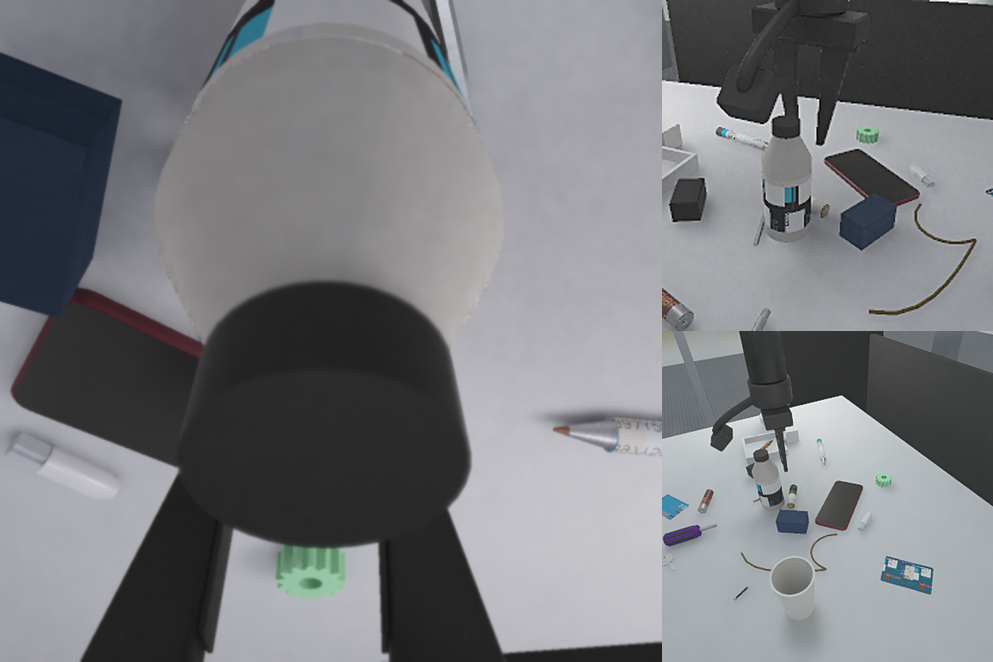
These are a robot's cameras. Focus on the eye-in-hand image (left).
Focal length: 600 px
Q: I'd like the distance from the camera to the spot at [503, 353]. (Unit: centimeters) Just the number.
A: 24
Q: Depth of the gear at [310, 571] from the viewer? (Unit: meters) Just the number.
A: 0.32
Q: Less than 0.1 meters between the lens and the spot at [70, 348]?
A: No
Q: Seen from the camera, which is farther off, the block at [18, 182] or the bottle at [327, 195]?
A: block
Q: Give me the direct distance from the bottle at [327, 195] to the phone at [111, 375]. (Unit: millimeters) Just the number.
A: 194
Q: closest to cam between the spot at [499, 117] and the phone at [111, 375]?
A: spot at [499, 117]
